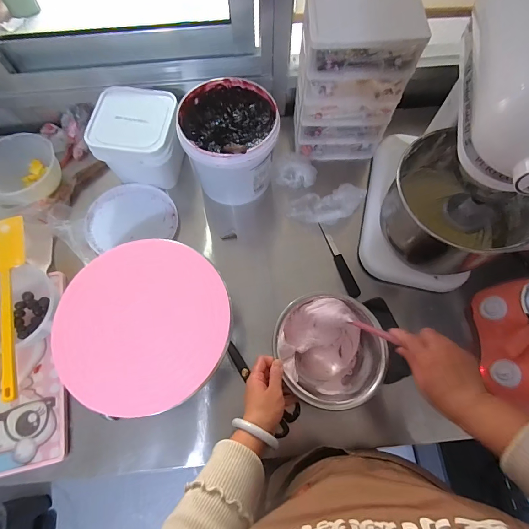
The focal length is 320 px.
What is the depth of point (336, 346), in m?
0.542
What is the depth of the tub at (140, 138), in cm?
74.1
